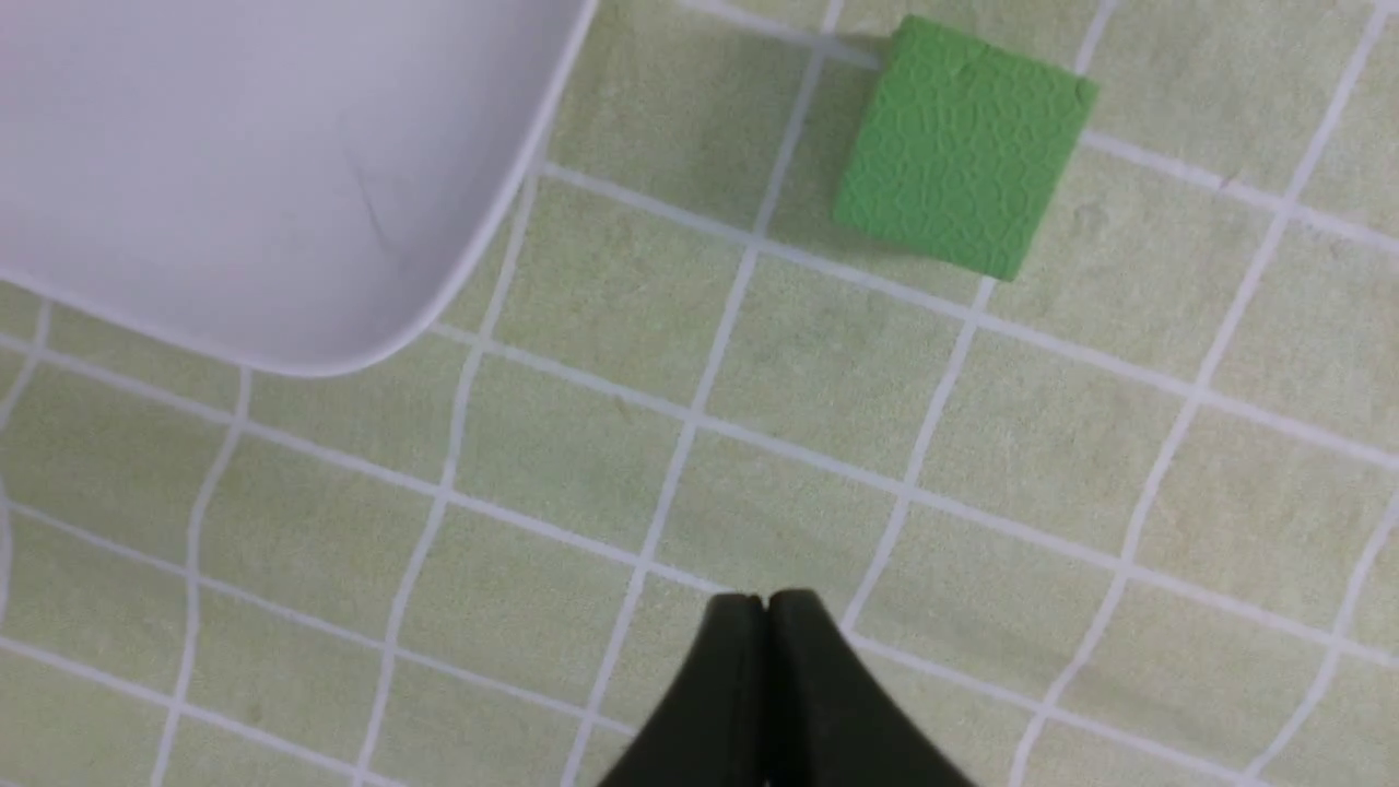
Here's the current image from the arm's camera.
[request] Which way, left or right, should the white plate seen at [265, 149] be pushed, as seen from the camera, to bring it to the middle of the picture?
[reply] right
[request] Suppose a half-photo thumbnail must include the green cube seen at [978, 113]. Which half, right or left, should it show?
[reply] right
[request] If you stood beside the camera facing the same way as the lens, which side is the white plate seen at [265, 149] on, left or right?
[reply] left
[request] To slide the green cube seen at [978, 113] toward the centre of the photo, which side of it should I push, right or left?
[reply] right
